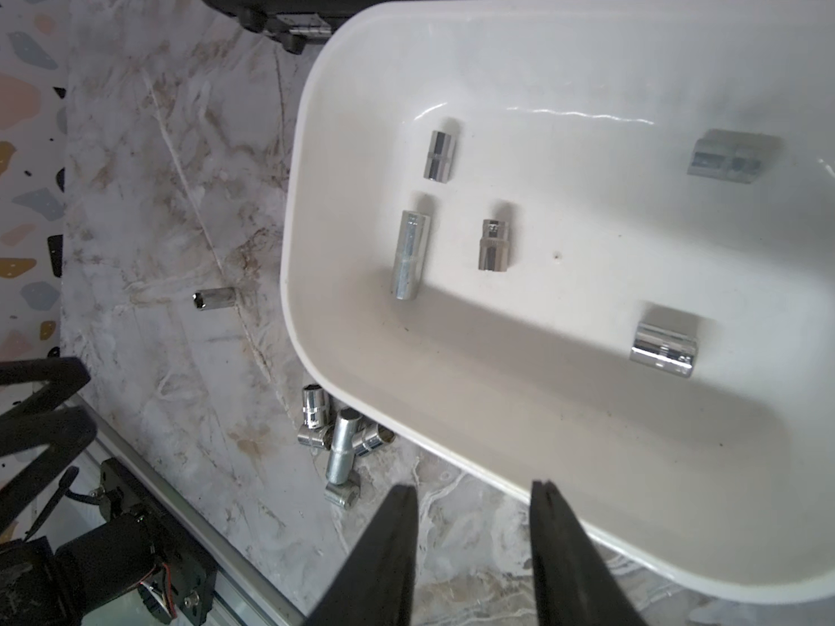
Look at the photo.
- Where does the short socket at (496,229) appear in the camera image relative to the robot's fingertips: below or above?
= above
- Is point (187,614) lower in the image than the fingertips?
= yes
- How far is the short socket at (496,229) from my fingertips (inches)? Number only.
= 5
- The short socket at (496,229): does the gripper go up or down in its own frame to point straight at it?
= up
